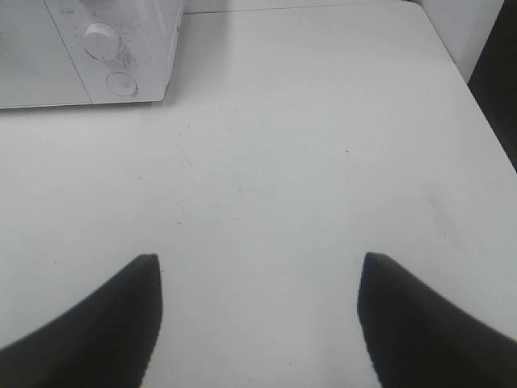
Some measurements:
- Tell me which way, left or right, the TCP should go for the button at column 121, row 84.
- Left.
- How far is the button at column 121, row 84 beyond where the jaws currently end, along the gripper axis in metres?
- Approximately 0.411 meters.
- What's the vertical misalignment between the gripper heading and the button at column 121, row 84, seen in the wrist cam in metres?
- Up 0.002 meters.
